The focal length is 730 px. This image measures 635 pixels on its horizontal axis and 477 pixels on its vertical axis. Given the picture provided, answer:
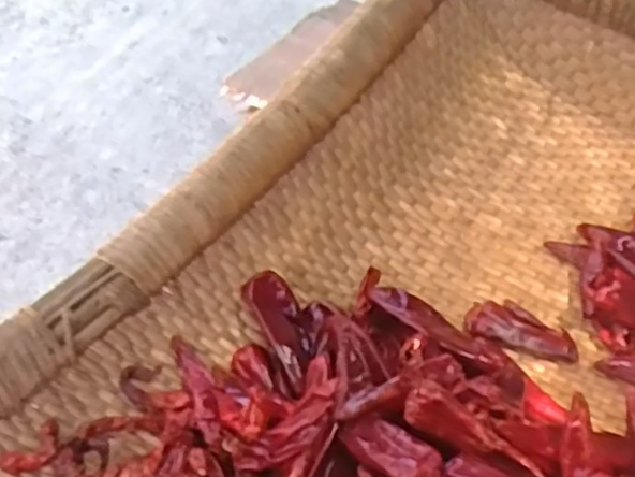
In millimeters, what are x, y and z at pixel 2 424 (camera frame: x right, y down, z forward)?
(-166, 99, 399)

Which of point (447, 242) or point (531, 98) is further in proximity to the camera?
point (531, 98)

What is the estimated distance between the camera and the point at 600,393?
46.2 centimetres

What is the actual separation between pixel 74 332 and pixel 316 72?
0.235 meters

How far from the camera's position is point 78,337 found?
0.425 meters

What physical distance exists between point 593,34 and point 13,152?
1.048m

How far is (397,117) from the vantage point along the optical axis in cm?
56.2

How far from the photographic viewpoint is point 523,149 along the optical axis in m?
0.594

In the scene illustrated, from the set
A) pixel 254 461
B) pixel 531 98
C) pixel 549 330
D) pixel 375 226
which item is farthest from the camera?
pixel 531 98

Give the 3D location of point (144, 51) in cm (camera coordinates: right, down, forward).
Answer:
(-36.1, -39.1, 155.8)

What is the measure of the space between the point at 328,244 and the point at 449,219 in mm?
102

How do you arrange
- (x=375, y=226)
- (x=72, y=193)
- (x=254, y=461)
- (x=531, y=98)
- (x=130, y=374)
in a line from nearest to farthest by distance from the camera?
1. (x=254, y=461)
2. (x=130, y=374)
3. (x=375, y=226)
4. (x=531, y=98)
5. (x=72, y=193)

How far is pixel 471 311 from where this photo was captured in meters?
0.504

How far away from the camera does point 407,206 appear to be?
55.9cm

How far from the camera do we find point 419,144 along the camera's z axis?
0.571 meters

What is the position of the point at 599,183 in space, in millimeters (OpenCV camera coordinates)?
(223, -44, 572)

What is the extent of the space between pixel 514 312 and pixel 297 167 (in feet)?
0.591

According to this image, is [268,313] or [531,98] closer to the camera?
[268,313]

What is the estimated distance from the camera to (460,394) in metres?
0.404

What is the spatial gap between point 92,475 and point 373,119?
31.0 cm

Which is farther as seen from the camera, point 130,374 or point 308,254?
point 308,254

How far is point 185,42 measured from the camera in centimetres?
157.7

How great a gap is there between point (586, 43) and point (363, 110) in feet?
0.631
